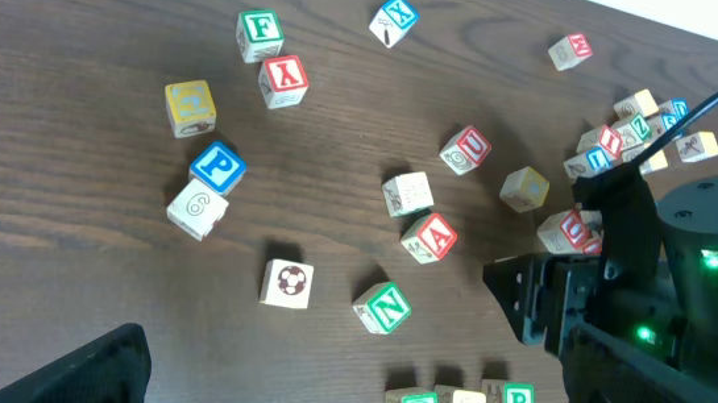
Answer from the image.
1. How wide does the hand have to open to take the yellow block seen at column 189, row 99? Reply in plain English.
Something like 3.0cm.
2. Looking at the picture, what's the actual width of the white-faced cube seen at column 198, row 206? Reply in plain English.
About 3.0cm across.
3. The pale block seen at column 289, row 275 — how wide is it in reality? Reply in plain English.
Roughly 3.3cm.
